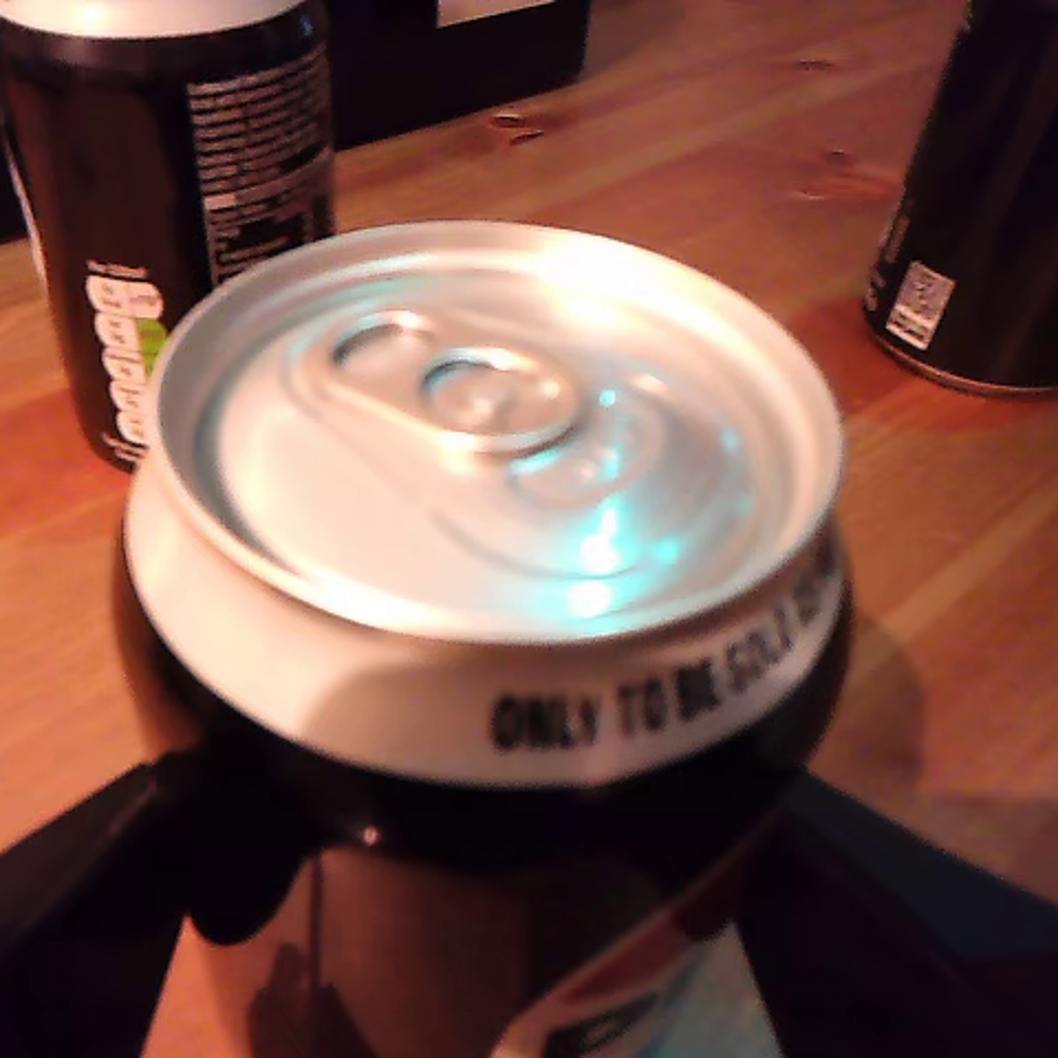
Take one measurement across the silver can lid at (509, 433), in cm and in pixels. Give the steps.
Actual span ≈ 5.0 cm
Opposite edges: (155, 433), (840, 433)
Apparent span = 840 - 155 = 685 px
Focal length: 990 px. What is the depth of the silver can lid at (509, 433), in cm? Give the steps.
Distance from the camera = focal length * actual span / apparent span = 990 * 5.0 / 685 = 7.2 cm
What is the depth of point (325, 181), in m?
0.206
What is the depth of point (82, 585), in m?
0.218
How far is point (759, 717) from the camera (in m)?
0.066
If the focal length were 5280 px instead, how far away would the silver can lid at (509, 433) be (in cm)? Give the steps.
Distance from the camera = focal length * actual span / apparent span = 5280 * 5.0 / 685 = 38.5 cm
